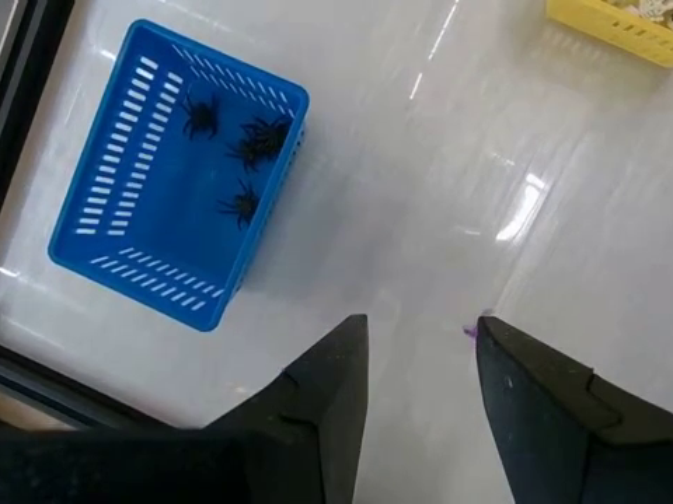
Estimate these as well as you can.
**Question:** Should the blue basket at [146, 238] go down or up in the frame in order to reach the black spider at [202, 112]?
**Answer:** up

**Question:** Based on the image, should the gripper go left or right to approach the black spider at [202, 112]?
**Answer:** left

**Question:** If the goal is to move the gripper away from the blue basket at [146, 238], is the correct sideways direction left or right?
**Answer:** right

